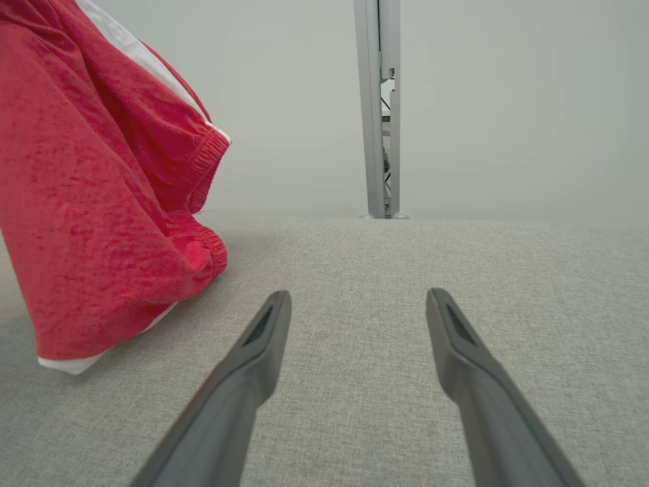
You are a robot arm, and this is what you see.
Query: Range to the grey metal post at <373, 107>?
[1] 296.1 cm
[2] 135.4 cm
[3] 61.9 cm
Result: 3
Query: Given 40 cm, is pixel <613, 120> nearer the camera than that?
[1] No
[2] Yes
Result: 1
Query: Distance of pixel <112, 271> from the lens?
[1] 40.1 cm
[2] 21.0 cm
Result: 2
Query: I'd like the distance from the camera to pixel <532, 358>.
[1] 19.1 cm
[2] 39.3 cm
Result: 1
Query: What is the depth value of pixel <152, 43>?
[1] 65.4 cm
[2] 42.6 cm
Result: 1
